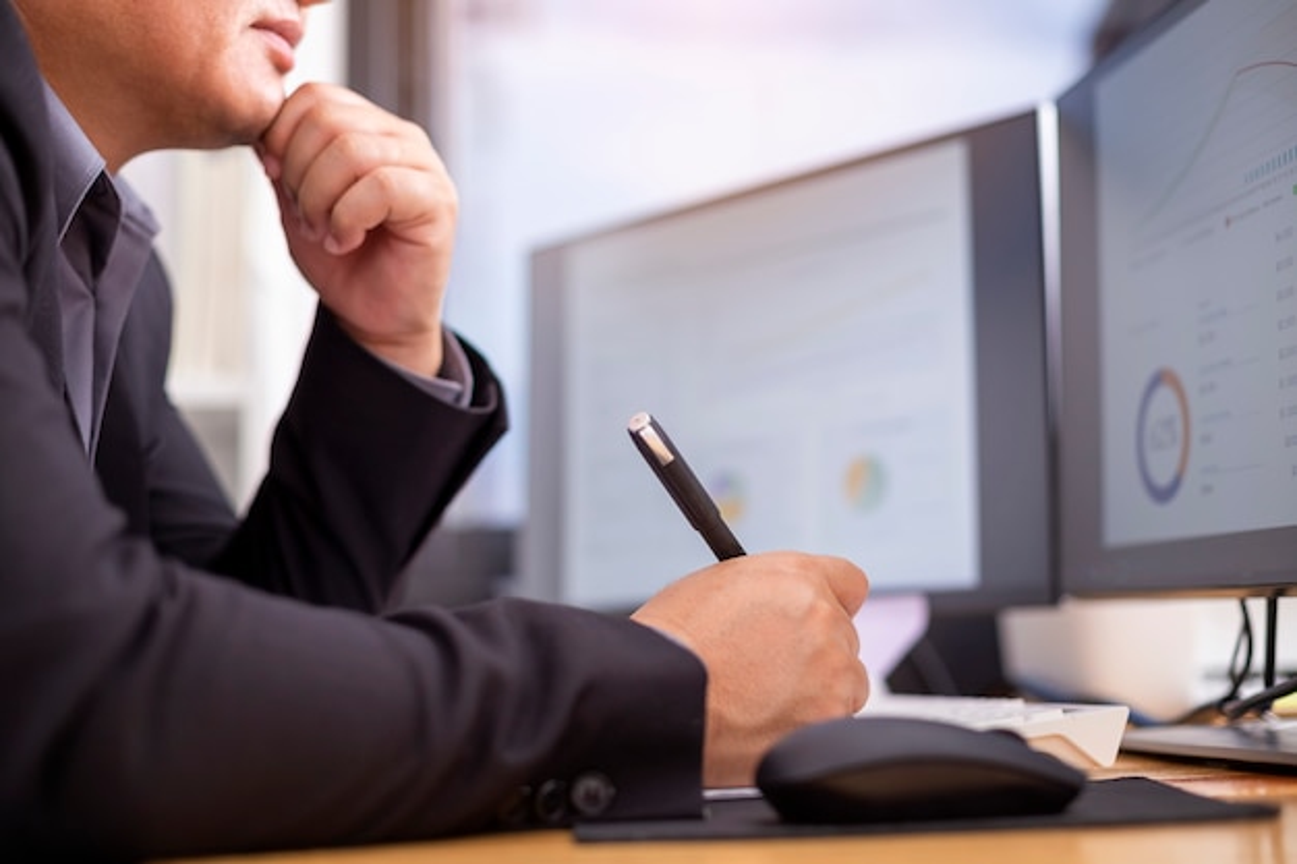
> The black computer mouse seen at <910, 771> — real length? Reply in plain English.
At its longest, the black computer mouse seen at <910, 771> measures roughly 12.0 centimetres.
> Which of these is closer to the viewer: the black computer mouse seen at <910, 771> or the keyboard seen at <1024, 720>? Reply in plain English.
Depth-wise, of the black computer mouse seen at <910, 771> and the keyboard seen at <1024, 720>, the nearer is the black computer mouse.
